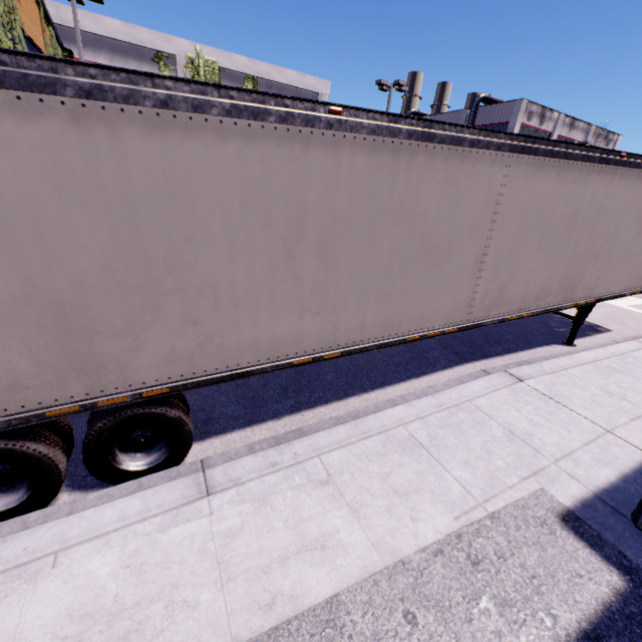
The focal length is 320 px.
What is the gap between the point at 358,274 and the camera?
13.0ft

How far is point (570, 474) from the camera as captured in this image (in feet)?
12.1

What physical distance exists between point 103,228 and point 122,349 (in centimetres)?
113

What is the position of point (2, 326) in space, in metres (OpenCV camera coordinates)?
(-2.58, 0.04, 2.60)

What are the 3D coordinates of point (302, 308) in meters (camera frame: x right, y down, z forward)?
(-0.22, -0.15, 3.79)

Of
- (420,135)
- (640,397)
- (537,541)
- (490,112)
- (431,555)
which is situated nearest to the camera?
(431,555)

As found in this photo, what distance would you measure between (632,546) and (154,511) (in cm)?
451

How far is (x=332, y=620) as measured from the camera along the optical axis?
2230mm

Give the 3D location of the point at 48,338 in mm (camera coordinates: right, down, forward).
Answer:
(-2351, 152, 2771)

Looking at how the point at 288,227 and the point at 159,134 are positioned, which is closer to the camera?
the point at 159,134

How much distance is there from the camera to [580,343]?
8.02 metres

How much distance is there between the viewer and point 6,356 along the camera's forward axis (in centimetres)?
269

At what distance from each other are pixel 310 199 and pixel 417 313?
235cm

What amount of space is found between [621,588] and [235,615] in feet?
10.2

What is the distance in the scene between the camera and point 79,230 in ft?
8.45

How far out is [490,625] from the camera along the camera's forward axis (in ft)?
7.55

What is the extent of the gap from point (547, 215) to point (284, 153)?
176 inches

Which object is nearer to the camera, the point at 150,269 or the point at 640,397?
the point at 150,269

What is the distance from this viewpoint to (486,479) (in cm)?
358

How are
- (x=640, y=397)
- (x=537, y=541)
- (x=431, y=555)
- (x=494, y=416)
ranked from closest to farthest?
(x=431, y=555)
(x=537, y=541)
(x=494, y=416)
(x=640, y=397)

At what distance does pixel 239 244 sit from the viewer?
10.4 ft

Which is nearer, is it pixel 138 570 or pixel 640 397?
pixel 138 570

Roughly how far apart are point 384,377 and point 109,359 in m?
4.23
